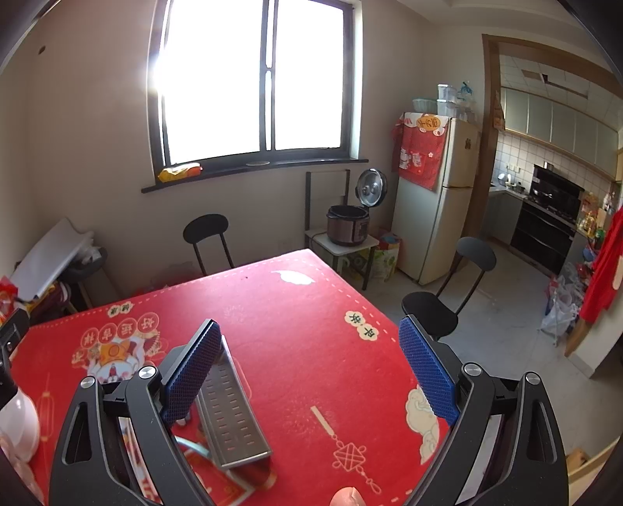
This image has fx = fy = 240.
The camera sees point (173, 235) at a depth of 1.3 m.
Between point (481, 104) and point (237, 364), the greater distance from the camera belongs to point (481, 104).
When point (458, 100) and point (304, 328) are compared by distance to the camera, the closer is point (304, 328).
Along the camera's viewing axis, point (177, 236) is 1.3 m out.
Measured from the camera, point (277, 233) is 1.7 m away.
